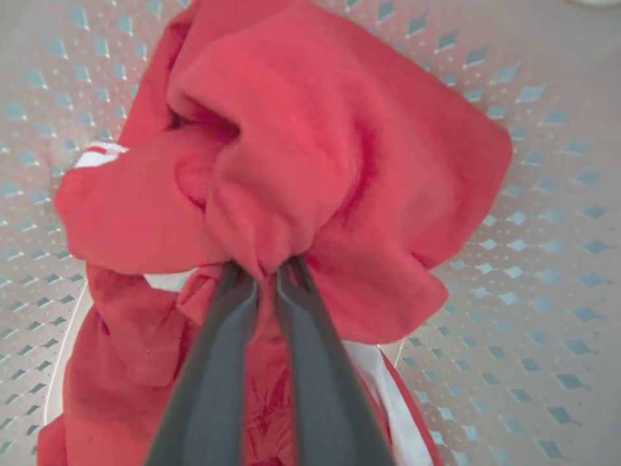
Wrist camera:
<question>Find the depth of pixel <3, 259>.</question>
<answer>Approximately 0.12 m.</answer>
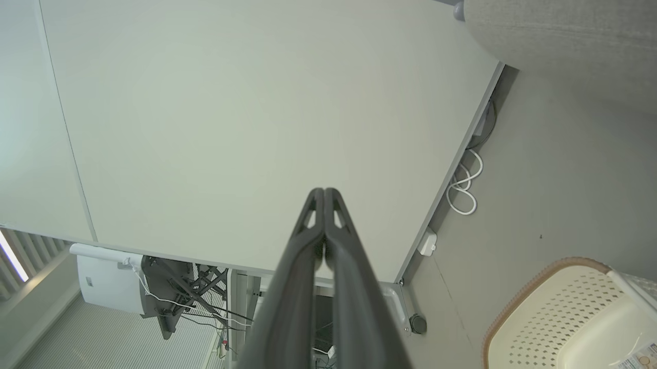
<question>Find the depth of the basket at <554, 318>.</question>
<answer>Approximately 0.40 m.</answer>
